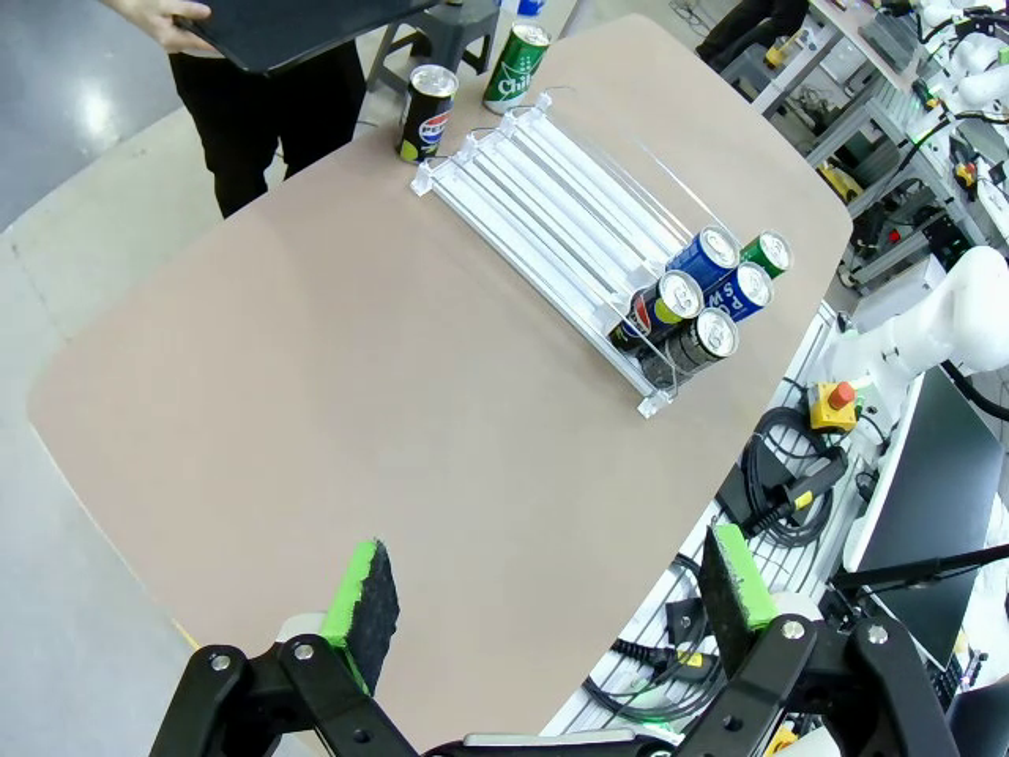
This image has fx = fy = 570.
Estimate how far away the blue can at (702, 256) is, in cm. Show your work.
Actual size ≈ 4.7 cm
Endpoints: (690, 245), (723, 277)
Size in pixels = √((723 - 690)² + (277 - 245)²) = 46 px
Distance = focal length × actual size / size in pixels = 570 × 4.7 / 46 = 58.2 cm
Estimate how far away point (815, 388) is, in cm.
87.7
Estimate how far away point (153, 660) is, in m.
1.046
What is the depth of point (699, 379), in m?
0.673
